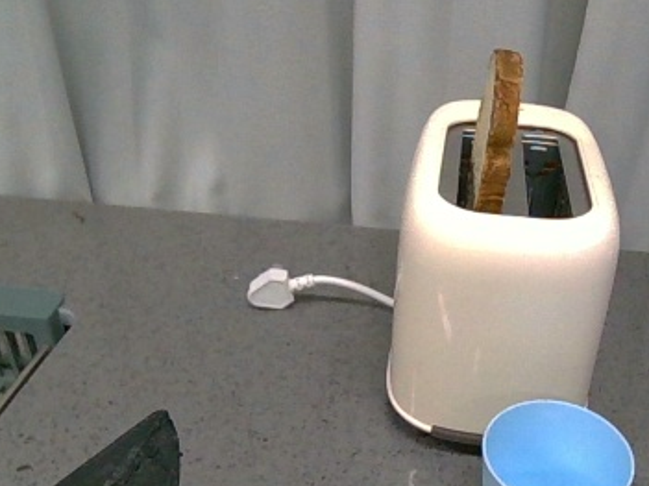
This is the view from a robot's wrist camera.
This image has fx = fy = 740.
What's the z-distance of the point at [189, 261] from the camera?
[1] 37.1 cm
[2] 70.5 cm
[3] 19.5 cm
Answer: [2] 70.5 cm
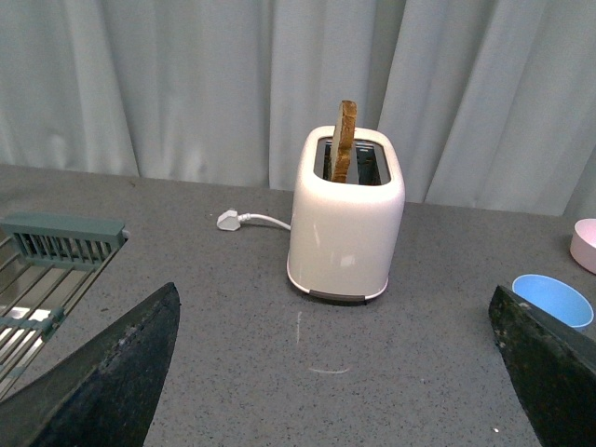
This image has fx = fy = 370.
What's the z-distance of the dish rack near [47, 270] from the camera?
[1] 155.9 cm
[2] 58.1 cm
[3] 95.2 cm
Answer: [2] 58.1 cm
